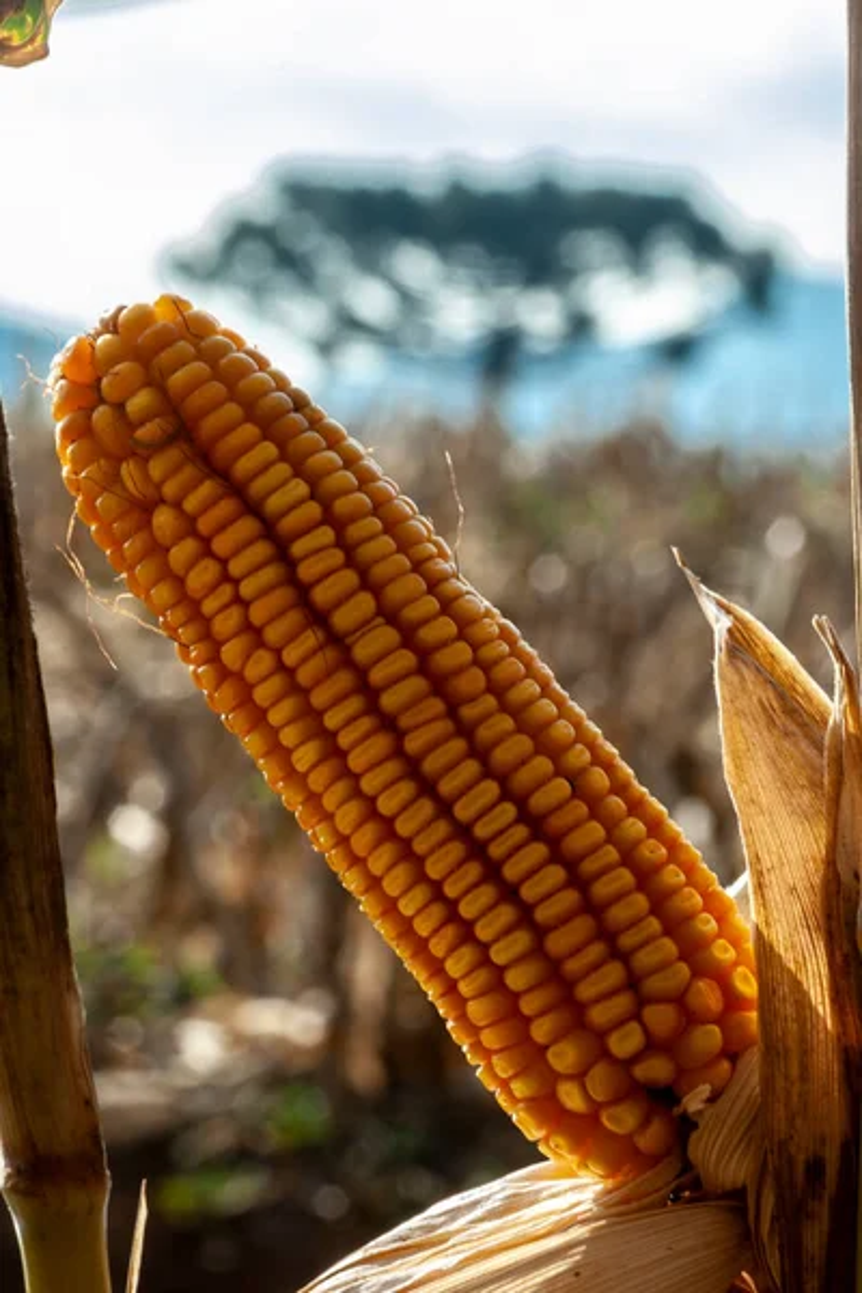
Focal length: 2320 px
Q1. Camera-to-corn cob range (centimetres)? Leave out the unit.
A1. 38.2

Q2. How much distance lies between the spot at pixel <839, 802> and the corn cob at <408, 738>, point to point (centimetres)? Leave out the unit.
A2. 7.1

Q3. distance from the spot at pixel <179, 533> to the spot at pixel <445, 723> (centimetres)? Leave out the unit.
A3. 5.4

